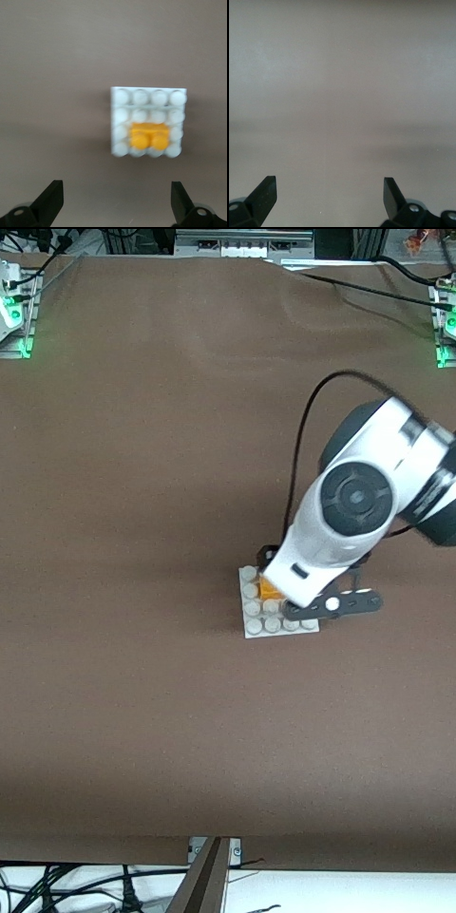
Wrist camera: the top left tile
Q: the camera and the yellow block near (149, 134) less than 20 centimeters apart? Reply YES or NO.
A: NO.
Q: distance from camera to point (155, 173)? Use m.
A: About 0.363 meters.
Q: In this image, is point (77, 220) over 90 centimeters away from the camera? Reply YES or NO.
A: NO.
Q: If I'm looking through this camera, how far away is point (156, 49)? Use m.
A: About 0.301 meters.
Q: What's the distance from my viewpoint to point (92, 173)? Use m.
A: About 0.375 meters.
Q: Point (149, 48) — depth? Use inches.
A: About 11.9 inches.
